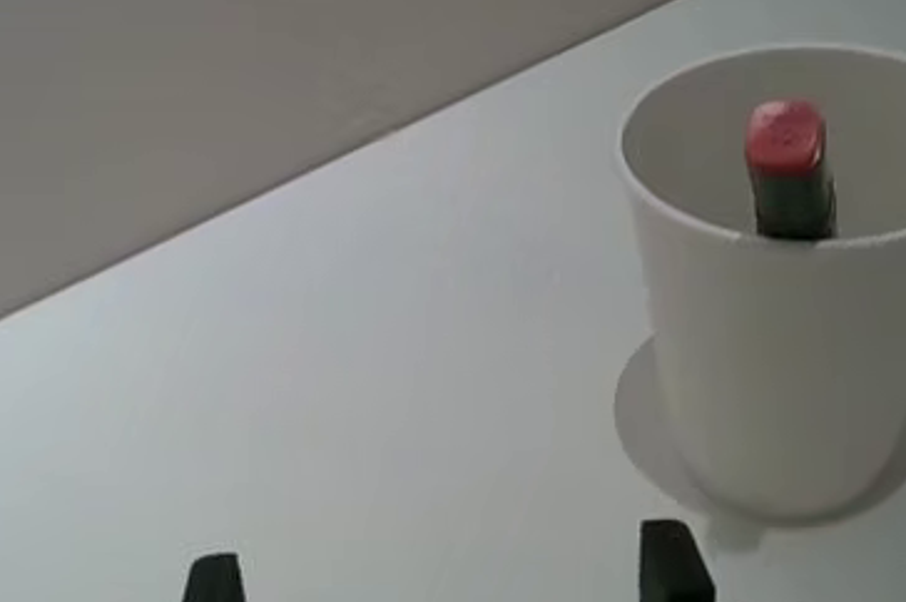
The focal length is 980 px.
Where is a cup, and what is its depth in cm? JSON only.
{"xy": [787, 342], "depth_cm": 22.6}
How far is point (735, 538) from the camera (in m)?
0.281
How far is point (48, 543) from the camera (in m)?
0.313
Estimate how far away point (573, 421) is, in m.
0.323
